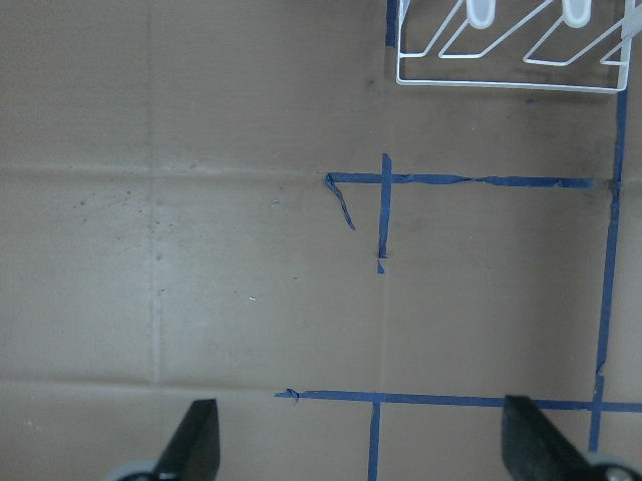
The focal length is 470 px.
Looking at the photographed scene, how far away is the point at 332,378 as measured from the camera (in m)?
0.52

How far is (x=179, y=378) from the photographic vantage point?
1.716 ft

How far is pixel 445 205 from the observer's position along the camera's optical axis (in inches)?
19.34

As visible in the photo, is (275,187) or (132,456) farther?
(132,456)

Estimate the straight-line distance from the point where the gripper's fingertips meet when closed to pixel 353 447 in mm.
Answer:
402

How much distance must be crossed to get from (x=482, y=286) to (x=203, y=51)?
38.4 cm

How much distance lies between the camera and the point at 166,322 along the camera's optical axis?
0.52 metres

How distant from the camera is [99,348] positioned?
20.62 inches

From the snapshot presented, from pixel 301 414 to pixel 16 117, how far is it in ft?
1.48

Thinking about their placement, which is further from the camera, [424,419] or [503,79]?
[424,419]

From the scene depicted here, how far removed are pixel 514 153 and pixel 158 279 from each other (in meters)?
0.40

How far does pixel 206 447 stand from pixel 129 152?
0.44 m

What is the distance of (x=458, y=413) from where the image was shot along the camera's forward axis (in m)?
0.51

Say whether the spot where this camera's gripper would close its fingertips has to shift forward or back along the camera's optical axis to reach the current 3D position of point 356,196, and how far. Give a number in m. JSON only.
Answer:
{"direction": "forward", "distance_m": 0.334}

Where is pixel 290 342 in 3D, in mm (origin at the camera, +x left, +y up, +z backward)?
(36, -112, -513)

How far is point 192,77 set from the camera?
1.608ft

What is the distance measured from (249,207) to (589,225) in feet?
1.18

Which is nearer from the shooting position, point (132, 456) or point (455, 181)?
point (455, 181)

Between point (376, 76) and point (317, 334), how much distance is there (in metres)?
0.28

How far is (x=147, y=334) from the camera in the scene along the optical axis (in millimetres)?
520

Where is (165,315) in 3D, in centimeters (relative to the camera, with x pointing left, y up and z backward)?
(17.5, -8.3, -51.7)

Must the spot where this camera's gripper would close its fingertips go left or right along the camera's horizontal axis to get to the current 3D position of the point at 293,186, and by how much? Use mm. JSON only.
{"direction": "left", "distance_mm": 43}

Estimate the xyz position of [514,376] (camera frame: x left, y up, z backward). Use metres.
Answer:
(-0.207, -0.147, -0.506)

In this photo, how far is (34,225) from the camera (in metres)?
0.51

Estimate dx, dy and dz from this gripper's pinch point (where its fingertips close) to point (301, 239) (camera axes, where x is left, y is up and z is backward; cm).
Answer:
(3.5, 5.8, -34.1)
